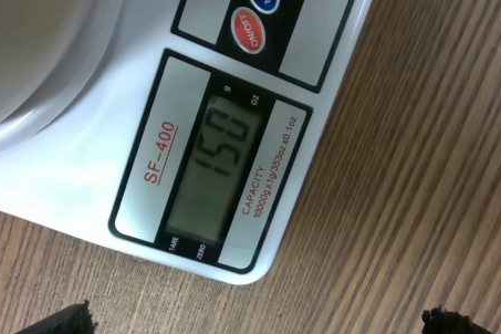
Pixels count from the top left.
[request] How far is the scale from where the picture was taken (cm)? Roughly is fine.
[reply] 13
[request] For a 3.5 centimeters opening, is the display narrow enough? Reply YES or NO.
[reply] YES.
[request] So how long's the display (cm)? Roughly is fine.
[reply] 5
